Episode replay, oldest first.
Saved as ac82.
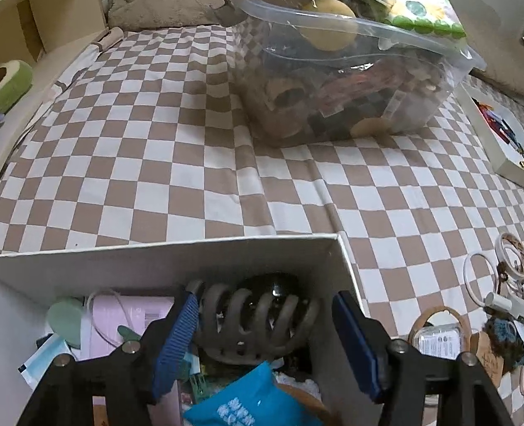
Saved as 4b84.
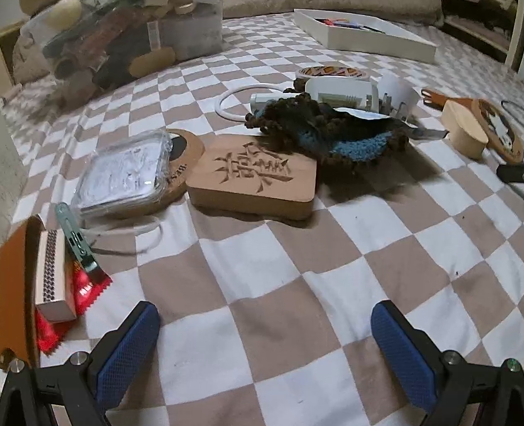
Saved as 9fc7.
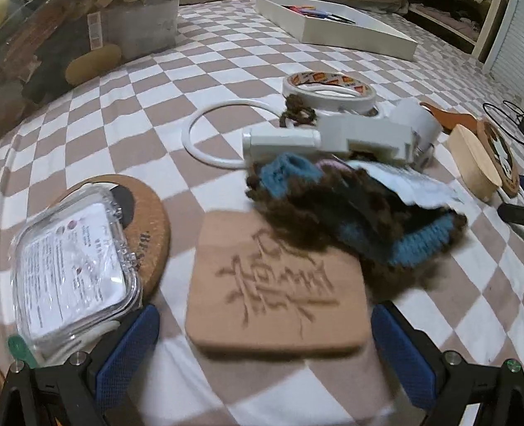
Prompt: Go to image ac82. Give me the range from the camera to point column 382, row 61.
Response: 0.237 meters

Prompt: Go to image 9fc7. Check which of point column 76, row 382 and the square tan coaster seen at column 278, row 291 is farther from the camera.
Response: the square tan coaster seen at column 278, row 291

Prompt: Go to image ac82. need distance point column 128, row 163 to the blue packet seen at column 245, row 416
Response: 0.300 meters

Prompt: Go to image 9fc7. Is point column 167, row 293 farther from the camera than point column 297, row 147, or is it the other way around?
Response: point column 297, row 147

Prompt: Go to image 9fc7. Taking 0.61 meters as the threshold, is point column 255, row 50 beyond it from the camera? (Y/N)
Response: N

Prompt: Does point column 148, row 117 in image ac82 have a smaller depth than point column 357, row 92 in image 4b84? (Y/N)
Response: N

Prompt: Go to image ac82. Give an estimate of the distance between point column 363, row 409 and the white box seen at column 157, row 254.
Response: 0.142 meters

